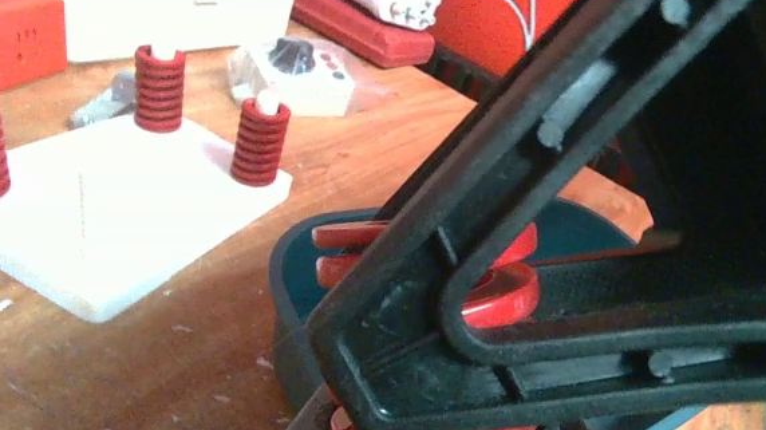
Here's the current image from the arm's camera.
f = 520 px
Q: Give the lateral move that would center the gripper on the dark teal plastic tray at 572,229.
A: 87 mm right
